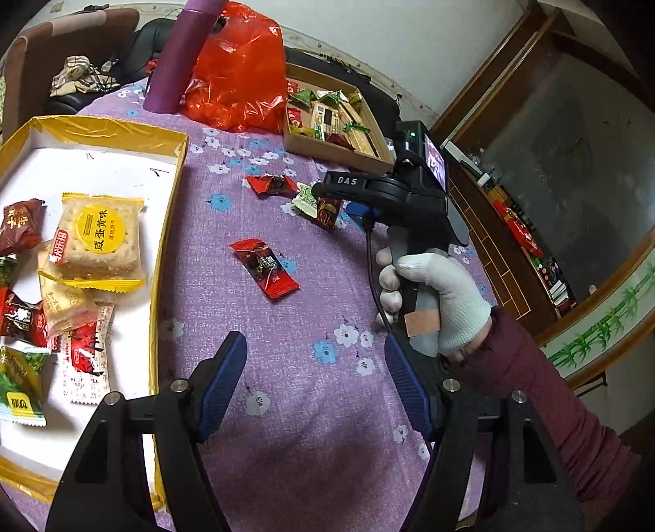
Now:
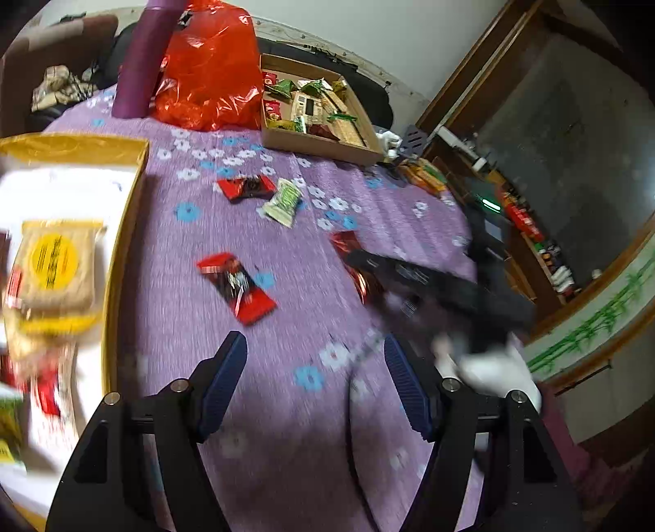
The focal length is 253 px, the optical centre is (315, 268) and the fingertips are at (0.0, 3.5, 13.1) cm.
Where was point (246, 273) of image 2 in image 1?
[274, 256]
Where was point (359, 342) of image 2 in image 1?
[368, 326]
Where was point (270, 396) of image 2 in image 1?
[291, 365]
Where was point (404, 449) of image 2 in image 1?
[406, 427]
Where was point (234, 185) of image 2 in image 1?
[262, 182]
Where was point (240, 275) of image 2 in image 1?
[269, 258]
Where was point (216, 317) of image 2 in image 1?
[247, 293]
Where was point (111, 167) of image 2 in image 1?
[149, 154]
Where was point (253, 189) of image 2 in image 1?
[278, 187]
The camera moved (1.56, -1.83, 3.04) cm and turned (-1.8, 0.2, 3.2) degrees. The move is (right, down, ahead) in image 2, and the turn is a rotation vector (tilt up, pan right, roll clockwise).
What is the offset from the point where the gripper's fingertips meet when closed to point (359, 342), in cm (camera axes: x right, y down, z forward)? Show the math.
In image 1: (368, 326)
Lens distortion: small
Corrected for the turn = (368, 326) rotated by (1.8, -0.2, -3.2) degrees = (370, 315)
Shift in y = 315 - 342 = -27 px
Pixels from centre = 315 - 268 = 47 px
Depth = (focal length * move down - pixels from centre * move ahead) / shift = (253 * (-1.83) - 47 * 3.04) / (-27) = (-462.99 - 142.88) / (-27) = -605.87 / (-27) = 22.4 cm
Right of the camera ~ 4.0 cm
Down from the camera ~ 6.8 cm
From the fingertips = (right, down, depth) - fingertips = (4.0, 6.8, 22.4) - (0.0, 3.5, 13.1) = (4.0, 3.3, 9.3) cm
Would the fingertips close on that exact spot? no
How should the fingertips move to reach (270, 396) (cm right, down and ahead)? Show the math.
In image 1: (291, 365)
Lens distortion: too large to triangulate
Depth by eye ~ 15.3 cm
Right of the camera ~ -3.0 cm
Down from the camera ~ 8.6 cm
From the fingertips = (right, down, depth) - fingertips = (-3.0, 8.6, 15.3) - (0.0, 3.5, 13.1) = (-3.0, 5.1, 2.2) cm
Would the fingertips close on that exact spot? no
